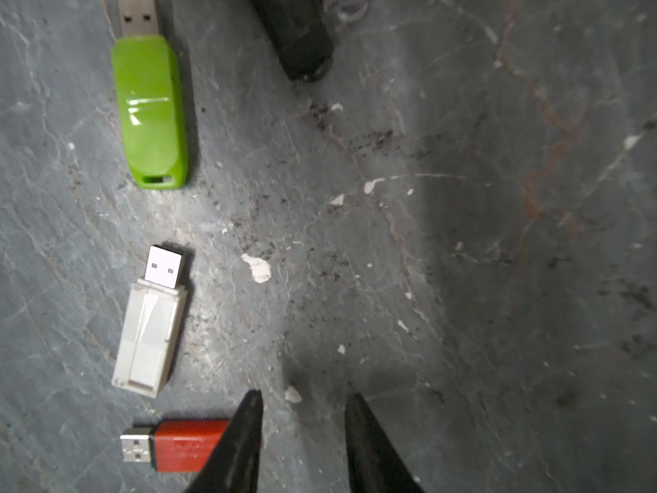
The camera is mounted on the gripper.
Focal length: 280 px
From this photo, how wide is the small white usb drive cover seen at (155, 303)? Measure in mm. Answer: 19
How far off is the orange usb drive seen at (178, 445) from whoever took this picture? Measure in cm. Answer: 11.1
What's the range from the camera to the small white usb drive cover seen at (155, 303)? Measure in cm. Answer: 10.2
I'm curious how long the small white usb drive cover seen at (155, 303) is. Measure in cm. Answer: 5.4
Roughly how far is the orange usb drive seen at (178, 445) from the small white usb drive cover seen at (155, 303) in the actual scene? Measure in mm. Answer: 56
